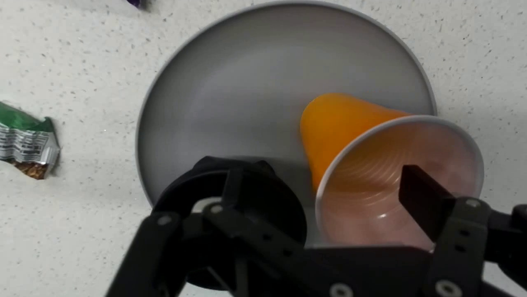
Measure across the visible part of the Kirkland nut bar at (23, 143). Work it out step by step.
True size: about 4.5 cm
Edges: (16, 167), (32, 117)
Size in the image = sqrt((32 - 16)^2 + (167 - 117)^2) = 52 px
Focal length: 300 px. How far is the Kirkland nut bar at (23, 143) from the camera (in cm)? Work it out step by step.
Distance from the camera = focal length * true size / size in the image = 300 * 4.5 / 52 = 26.0 cm
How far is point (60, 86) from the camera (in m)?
0.239
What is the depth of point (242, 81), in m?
0.248
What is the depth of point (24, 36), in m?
0.222
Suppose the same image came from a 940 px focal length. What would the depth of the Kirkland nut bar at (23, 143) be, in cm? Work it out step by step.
Distance from the camera = focal length * true size / size in the image = 940 * 4.5 / 52 = 81.3 cm
